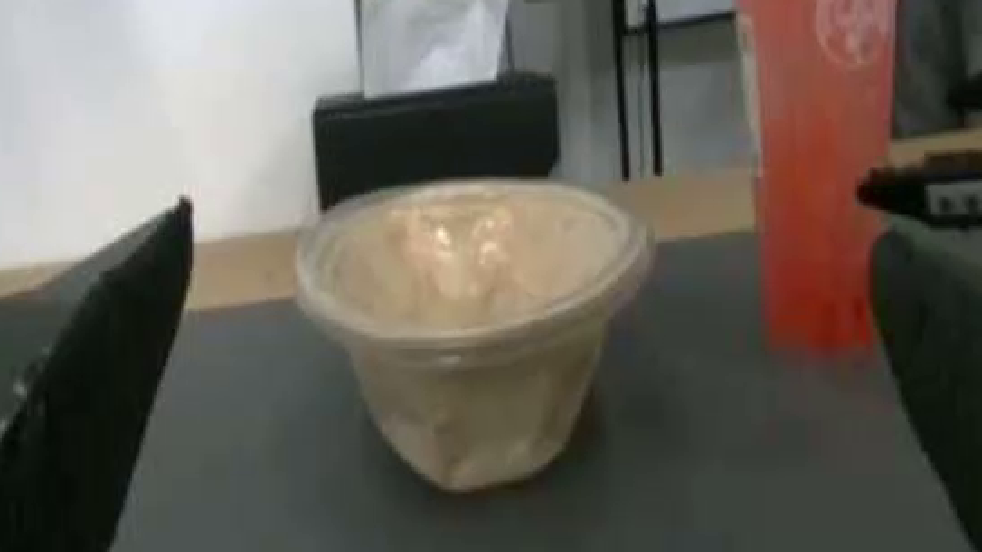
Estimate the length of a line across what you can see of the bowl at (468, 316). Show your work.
True span ≈ 14.0 cm
Edge pixels: (301, 238), (592, 375)
Span in the image = √((592 − 301)² + (375 − 238)²) = 322 px
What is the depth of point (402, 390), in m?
0.316
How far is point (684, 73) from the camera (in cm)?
280.2
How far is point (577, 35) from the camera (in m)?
2.781
